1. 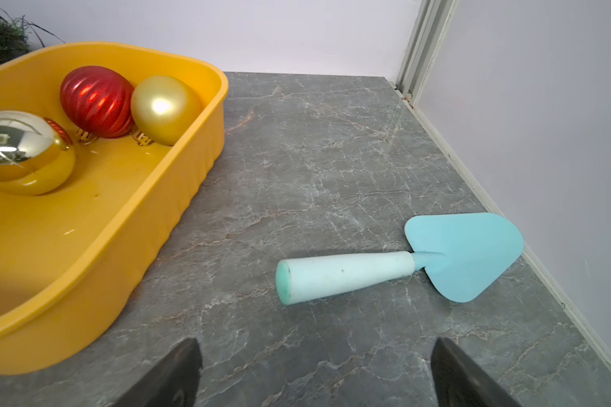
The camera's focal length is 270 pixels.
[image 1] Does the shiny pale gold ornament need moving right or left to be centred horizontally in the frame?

Right

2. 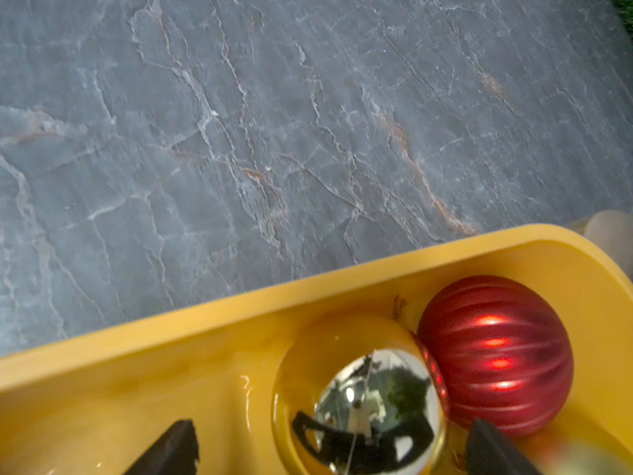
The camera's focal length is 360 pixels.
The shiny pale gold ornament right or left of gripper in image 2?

Right

